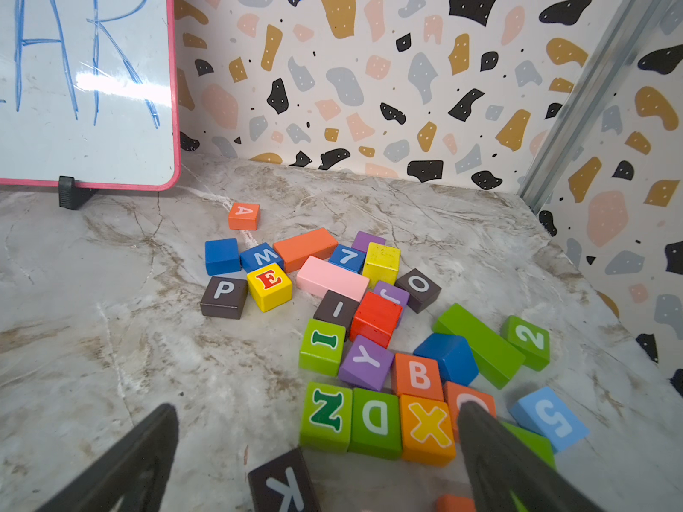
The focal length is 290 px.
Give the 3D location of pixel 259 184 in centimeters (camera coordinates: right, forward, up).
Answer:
(-11.3, 38.3, 9.1)

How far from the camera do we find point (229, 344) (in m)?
0.209

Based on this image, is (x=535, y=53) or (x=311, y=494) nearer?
(x=311, y=494)

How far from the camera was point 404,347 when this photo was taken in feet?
0.756

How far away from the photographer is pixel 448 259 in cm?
32.0

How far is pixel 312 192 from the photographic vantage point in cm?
38.5

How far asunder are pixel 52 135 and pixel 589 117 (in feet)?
2.099

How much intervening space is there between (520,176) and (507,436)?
493 millimetres

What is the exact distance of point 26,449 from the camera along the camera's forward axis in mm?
146

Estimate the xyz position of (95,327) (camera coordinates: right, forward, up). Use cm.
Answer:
(-18.5, 20.2, -5.0)

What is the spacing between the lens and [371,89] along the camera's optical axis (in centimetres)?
41.1

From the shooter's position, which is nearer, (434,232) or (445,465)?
(445,465)

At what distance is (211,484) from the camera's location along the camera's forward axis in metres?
0.149

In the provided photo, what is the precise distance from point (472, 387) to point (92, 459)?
0.241 m

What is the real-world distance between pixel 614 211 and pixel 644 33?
0.184 m

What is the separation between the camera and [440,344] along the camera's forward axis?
223 mm

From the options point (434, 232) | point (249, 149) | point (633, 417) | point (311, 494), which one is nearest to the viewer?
point (311, 494)
